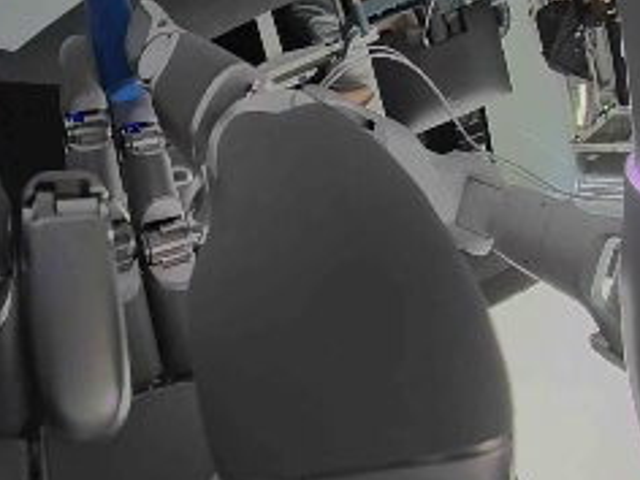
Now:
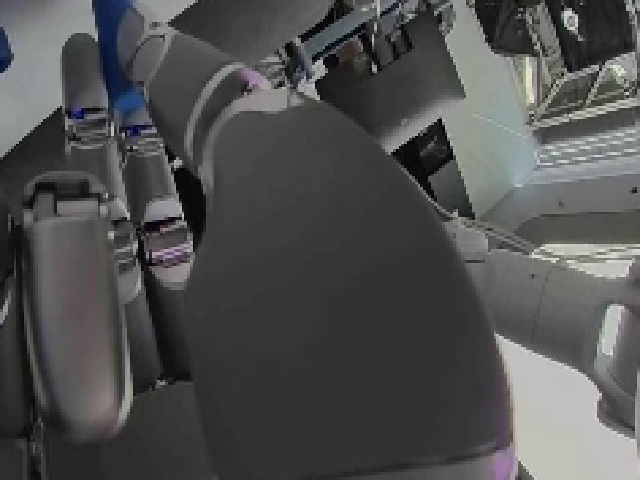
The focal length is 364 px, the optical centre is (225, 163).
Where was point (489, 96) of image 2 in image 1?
[538, 109]
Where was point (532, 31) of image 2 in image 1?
[589, 53]
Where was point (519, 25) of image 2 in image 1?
[577, 44]
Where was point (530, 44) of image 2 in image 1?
[585, 67]
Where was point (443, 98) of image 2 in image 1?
[489, 88]
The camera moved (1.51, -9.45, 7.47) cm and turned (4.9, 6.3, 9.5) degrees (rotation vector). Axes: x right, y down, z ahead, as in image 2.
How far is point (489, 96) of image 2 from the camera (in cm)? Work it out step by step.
Match in image 1: (538, 109)
Lens distortion: too large to triangulate
Depth by eye ≈ 272.5 cm
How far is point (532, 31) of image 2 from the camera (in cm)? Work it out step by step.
Match in image 1: (589, 53)
Lens distortion: too large to triangulate
Depth by eye ≈ 216.9 cm
